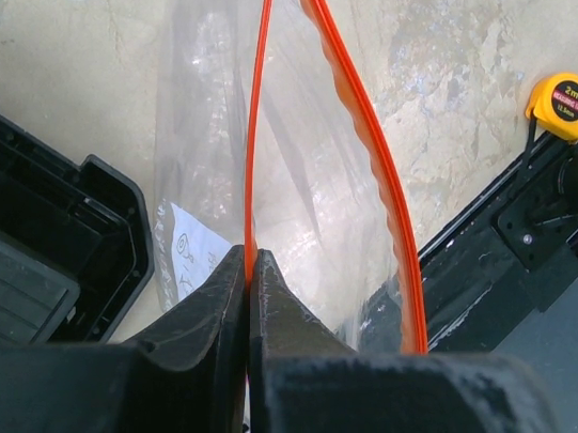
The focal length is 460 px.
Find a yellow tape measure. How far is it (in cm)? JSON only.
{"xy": [561, 102], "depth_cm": 43.8}
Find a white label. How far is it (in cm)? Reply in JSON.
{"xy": [199, 246], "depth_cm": 38.1}
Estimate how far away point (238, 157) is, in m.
0.39
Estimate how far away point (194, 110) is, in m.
0.38
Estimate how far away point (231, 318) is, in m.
0.09
